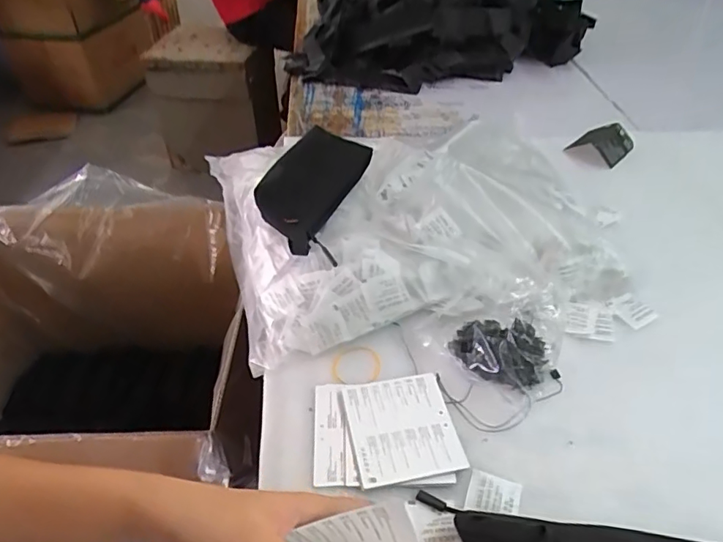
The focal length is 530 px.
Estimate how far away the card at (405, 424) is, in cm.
46.7
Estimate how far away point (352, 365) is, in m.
0.51
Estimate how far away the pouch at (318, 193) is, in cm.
61.5
